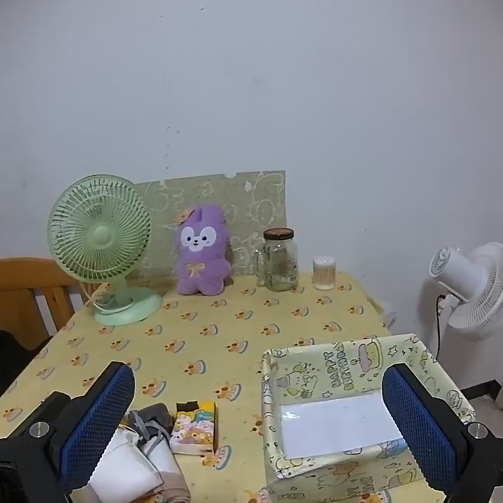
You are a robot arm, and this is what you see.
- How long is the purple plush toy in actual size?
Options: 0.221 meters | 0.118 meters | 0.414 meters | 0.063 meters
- 0.221 meters
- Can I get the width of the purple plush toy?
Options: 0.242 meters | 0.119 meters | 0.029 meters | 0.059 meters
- 0.119 meters
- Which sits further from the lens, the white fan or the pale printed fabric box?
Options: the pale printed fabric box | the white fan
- the white fan
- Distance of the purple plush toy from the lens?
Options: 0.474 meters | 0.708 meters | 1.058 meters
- 0.708 meters
